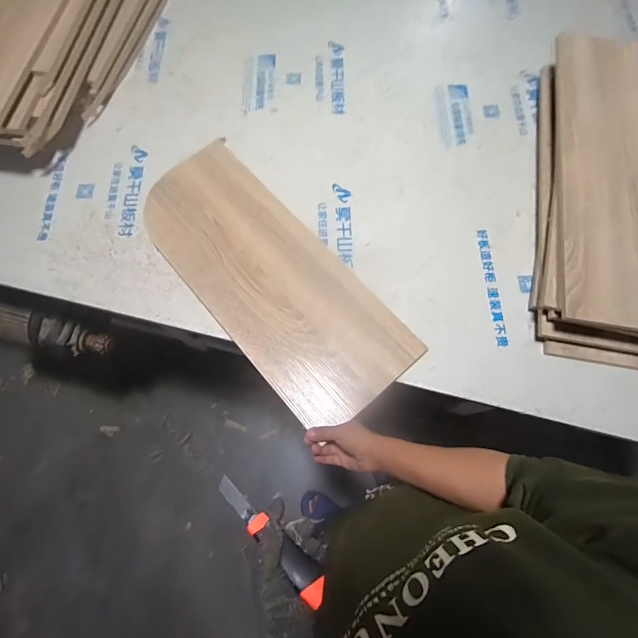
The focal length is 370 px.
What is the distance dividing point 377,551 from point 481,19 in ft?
3.674

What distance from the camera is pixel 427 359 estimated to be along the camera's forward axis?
620 millimetres

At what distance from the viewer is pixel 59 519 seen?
4.177ft

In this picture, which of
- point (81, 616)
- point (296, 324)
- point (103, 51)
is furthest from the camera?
point (81, 616)

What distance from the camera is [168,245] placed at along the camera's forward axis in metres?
0.690

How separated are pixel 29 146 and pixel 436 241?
789mm

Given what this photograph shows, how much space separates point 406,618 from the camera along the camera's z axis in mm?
254

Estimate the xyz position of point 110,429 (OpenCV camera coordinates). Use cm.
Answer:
(-78.4, 41.7, 139.9)

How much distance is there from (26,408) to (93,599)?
28.05 inches

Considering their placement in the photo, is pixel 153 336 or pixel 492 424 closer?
pixel 492 424

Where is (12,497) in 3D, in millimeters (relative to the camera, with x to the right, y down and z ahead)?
(-1064, 620, 1289)

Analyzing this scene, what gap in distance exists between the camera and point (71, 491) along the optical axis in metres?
1.308

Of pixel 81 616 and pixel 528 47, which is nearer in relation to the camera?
pixel 528 47

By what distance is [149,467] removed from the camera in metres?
1.374

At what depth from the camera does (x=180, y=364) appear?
1.498 meters

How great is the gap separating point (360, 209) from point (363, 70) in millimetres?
361

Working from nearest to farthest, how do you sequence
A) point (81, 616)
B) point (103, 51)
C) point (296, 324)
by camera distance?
point (296, 324), point (103, 51), point (81, 616)

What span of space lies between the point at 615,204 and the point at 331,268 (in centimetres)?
47.4

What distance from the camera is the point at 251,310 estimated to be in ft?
2.130

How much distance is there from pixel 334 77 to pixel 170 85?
1.235 feet

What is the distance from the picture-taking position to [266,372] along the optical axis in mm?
609

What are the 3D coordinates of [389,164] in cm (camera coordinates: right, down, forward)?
(14.4, -31.6, 75.9)
